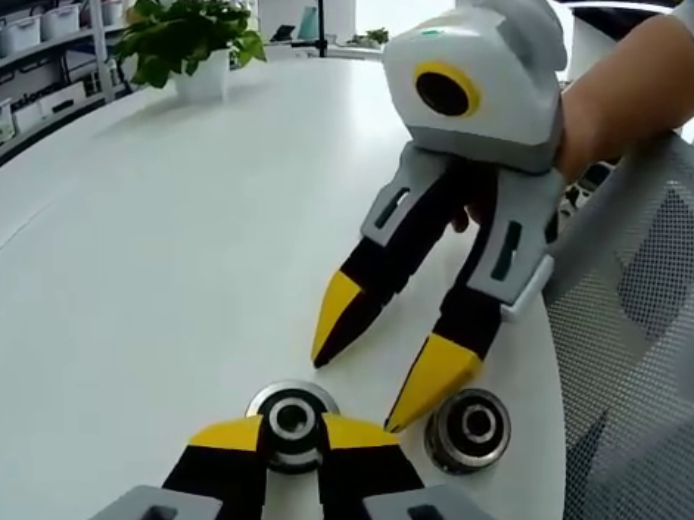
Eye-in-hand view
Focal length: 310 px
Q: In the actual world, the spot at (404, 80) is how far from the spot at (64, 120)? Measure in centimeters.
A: 267.7 cm
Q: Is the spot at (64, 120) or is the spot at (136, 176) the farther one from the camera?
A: the spot at (64, 120)
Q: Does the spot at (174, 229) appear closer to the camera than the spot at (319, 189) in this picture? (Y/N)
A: Y
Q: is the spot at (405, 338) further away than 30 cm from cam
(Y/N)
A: N
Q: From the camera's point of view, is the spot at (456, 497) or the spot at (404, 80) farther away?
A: the spot at (404, 80)
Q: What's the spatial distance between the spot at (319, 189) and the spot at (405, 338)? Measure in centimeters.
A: 18.0 cm
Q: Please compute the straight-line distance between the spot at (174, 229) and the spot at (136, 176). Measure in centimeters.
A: 16.8 cm
